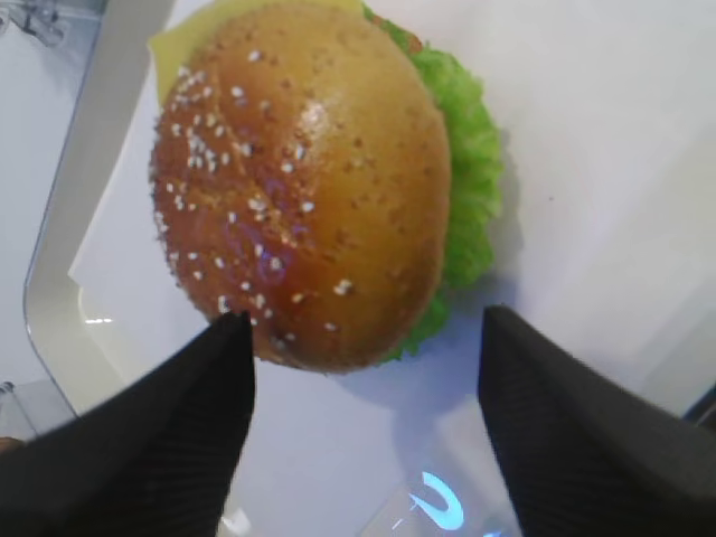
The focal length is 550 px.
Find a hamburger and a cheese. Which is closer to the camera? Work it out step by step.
Hamburger: at (303, 180), depth ~ 11.3 cm
Cheese: at (173, 50), depth ~ 16.8 cm
Depths: 11.3 < 16.8
Answer: hamburger
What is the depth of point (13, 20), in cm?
22.0
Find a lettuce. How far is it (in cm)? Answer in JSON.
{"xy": [470, 168], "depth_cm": 15.1}
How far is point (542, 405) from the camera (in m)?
0.085
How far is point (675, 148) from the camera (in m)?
0.139
